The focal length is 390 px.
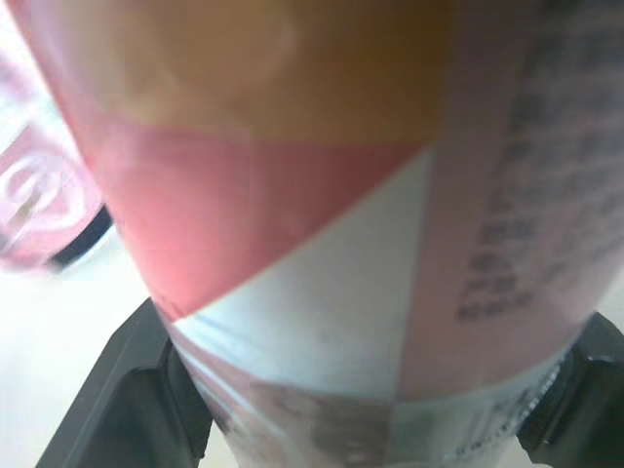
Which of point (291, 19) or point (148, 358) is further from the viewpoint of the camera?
point (148, 358)

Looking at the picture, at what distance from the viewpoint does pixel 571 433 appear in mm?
60

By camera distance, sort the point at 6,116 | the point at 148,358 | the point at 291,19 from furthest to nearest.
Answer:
the point at 6,116, the point at 148,358, the point at 291,19

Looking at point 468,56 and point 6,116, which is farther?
point 6,116

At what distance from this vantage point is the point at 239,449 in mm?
67

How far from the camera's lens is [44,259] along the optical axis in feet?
0.557

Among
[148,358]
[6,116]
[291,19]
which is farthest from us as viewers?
[6,116]

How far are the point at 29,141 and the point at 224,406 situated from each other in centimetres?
14.6

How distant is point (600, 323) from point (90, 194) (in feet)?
0.628

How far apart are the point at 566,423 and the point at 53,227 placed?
0.188 m

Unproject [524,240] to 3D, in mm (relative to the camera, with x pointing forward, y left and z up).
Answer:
(48, -26, -1)

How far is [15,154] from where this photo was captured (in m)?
0.145

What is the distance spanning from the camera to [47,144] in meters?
0.157

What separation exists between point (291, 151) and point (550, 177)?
30mm

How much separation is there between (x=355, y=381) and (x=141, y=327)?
3.8 centimetres

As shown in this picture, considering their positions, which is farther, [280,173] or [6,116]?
[6,116]

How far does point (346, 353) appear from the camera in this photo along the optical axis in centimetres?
5.3

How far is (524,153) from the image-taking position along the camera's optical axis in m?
0.043

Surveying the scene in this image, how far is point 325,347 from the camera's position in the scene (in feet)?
0.174

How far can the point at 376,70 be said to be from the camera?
38 mm

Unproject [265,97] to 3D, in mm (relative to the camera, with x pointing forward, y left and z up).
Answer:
(40, 5, 14)

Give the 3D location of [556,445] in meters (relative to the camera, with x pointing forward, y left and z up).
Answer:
(0.062, -0.040, -0.035)
